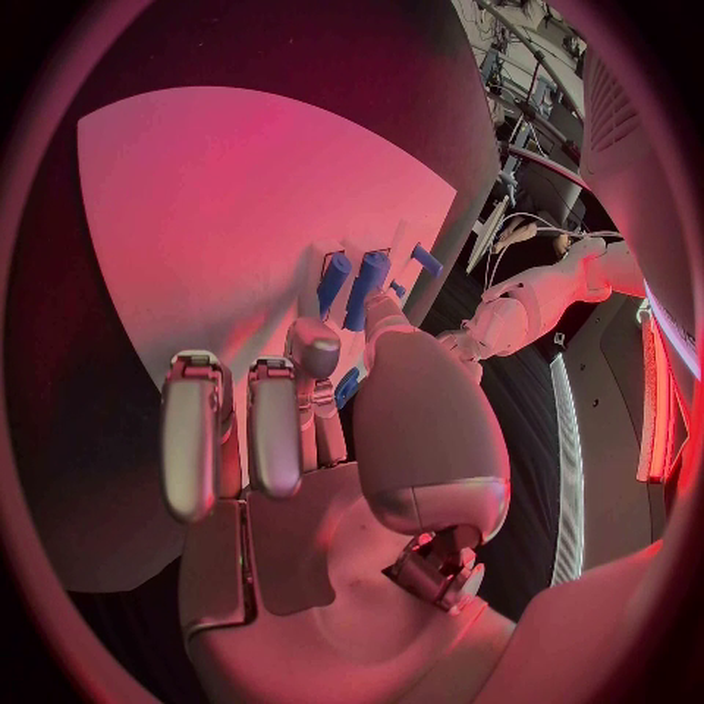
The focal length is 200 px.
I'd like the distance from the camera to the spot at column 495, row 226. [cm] Roughly 115.7 centimetres.
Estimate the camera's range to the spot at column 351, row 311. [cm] It's roughly 16.5 centimetres from the lens.
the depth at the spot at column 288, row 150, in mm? Close to 71 millimetres.
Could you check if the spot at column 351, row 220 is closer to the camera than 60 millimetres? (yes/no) no
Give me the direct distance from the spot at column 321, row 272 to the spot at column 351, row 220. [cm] About 4.0 centimetres apart.
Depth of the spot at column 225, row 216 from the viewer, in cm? Depth: 6.9 centimetres.
